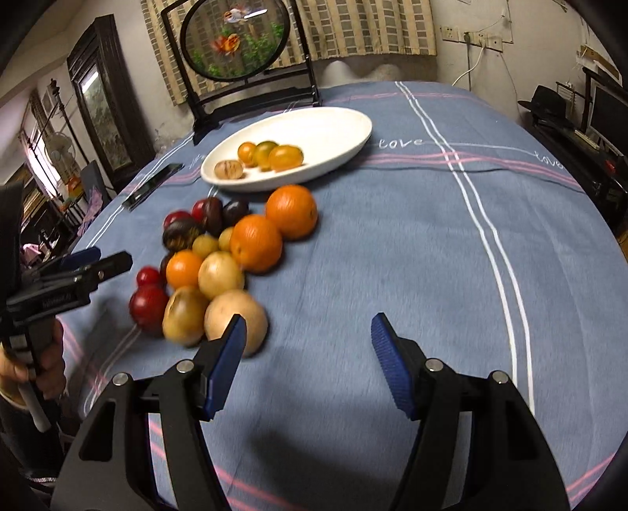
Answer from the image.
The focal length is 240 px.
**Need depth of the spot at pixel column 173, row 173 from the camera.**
~43.1 cm.

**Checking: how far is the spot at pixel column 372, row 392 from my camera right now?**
~11.7 cm.

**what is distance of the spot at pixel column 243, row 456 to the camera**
~10.0 cm.

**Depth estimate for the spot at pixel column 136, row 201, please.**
~38.0 cm.

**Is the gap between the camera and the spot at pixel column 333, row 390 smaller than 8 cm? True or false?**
False.

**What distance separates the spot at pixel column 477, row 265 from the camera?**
~15.0 cm.

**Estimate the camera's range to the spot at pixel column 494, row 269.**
~14.3 cm.

